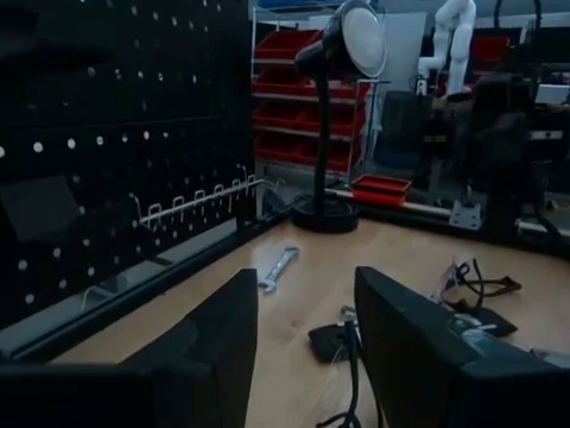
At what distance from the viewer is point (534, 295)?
530mm

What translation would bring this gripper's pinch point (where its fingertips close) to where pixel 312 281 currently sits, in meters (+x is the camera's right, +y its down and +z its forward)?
(0.032, 0.071, 0.417)

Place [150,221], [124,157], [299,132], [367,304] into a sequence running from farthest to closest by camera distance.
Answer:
[299,132]
[150,221]
[124,157]
[367,304]

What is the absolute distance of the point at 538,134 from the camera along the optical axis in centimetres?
51.7

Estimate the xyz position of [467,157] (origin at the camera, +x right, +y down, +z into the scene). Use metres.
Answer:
(0.256, -0.079, 0.552)

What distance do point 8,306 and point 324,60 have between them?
58.7 centimetres

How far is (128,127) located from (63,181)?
100mm

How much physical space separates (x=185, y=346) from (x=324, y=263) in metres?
0.53

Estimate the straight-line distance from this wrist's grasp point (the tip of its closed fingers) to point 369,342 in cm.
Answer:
2.5

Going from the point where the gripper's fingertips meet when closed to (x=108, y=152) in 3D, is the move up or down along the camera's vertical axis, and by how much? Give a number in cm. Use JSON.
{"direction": "up", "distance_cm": 8.2}

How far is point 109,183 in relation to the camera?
388 millimetres

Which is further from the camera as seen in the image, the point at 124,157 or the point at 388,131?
the point at 388,131

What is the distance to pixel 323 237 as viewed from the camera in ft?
2.26

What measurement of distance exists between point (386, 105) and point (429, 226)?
3.26 m

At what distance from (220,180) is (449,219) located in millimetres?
462

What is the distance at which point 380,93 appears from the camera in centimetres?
375.8

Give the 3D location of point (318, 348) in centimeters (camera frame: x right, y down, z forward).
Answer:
(3.3, 13.2, 37.5)

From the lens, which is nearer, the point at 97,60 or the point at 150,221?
the point at 97,60

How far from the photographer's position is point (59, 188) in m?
0.33

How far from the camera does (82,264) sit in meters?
0.37

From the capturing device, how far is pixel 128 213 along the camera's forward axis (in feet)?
1.37

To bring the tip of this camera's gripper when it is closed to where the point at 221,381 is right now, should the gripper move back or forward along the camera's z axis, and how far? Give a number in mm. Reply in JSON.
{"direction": "back", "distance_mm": 48}

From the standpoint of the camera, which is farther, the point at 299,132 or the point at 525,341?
the point at 299,132

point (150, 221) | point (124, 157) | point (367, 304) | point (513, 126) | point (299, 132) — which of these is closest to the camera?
point (367, 304)

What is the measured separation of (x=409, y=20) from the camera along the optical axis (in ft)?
11.08

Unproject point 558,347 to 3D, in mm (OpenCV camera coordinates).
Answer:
(292, 143, 418)

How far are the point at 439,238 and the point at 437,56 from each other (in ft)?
7.97
